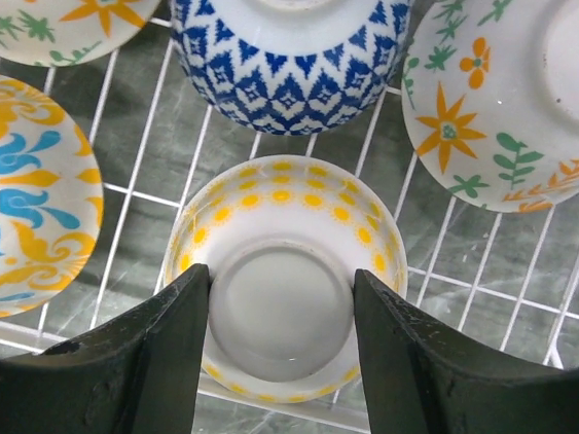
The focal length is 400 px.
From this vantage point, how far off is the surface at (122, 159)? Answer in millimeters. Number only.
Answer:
242
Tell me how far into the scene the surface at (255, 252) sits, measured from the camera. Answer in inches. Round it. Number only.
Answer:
5
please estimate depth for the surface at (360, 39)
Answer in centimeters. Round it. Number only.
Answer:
15
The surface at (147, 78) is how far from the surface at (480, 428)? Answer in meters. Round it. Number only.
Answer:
0.24
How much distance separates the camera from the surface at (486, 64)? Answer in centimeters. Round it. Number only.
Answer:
16
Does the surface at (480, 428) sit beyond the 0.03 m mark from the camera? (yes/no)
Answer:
yes
